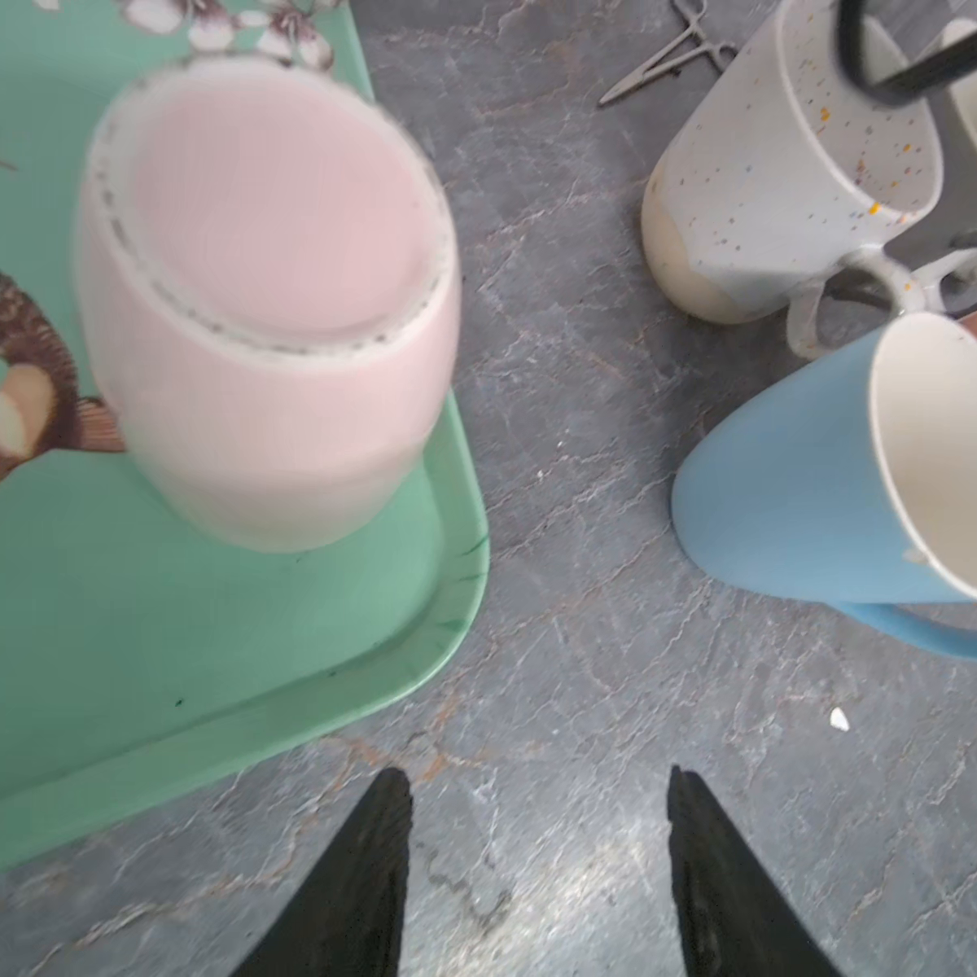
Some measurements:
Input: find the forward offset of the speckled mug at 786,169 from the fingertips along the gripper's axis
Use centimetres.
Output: 15.0 centimetres
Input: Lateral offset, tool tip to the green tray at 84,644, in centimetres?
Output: left: 12.1 centimetres
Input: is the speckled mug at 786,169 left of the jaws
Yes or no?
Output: no
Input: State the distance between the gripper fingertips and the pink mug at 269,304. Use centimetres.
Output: 8.9 centimetres
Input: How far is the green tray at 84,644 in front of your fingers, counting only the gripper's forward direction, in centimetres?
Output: 5.1 centimetres
